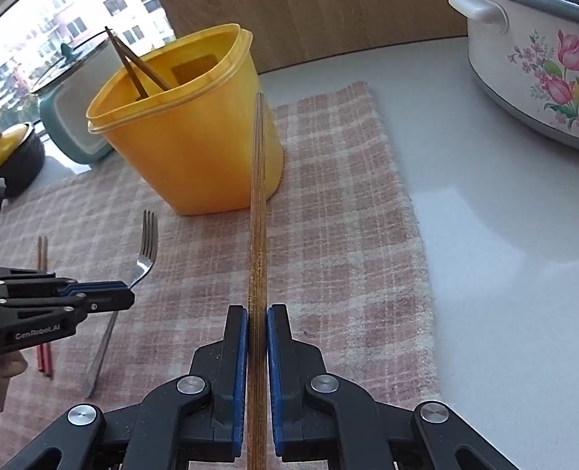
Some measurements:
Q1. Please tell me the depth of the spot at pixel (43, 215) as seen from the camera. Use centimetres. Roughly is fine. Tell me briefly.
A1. Close to 45 cm.

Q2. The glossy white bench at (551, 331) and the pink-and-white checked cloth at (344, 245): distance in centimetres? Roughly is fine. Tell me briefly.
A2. Around 17 cm.

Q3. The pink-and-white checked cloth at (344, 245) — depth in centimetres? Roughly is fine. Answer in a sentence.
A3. The camera is 28 cm from the pink-and-white checked cloth at (344, 245).

